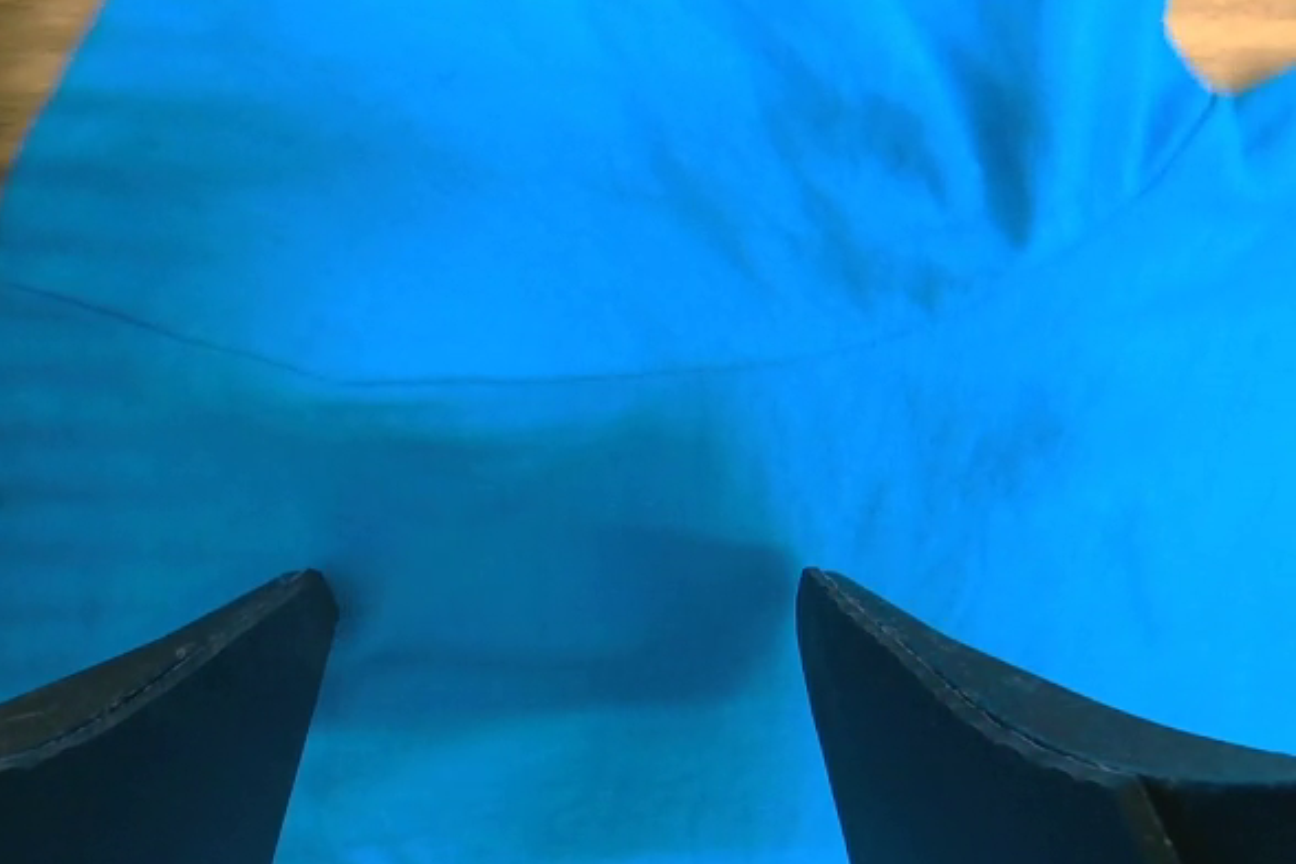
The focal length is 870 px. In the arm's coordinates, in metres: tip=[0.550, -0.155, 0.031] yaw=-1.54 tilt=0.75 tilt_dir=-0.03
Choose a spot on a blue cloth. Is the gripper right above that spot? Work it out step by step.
Blue cloth: pixel (558, 298)
Where the gripper would land: (562, 586)
Offset right in the image ≈ 0.000 m
Offset up in the image ≈ 0.049 m
Image right, in the arm's axes = (cos(yaw), sin(yaw)) = (cos(-1.54), sin(-1.54)) = (0.031, -1.000)
Image up, in the arm's axes = (-sin(yaw), cos(yaw)) = (1.000, 0.031)
Move = offset right · image right + offset up · image up = 0.000 · (0.031, -1.000) + 0.049 · (1.000, 0.031) = (0.049, 0.002) m
New position = tip + move = (0.550, -0.155) + (0.049, 0.002) = (0.599, -0.153) m
Distance to move = √(0.049² + 0.002²) = 0.049 m
Lined up (within 0.02 m)? 0.049 ≥ 0.02, so no
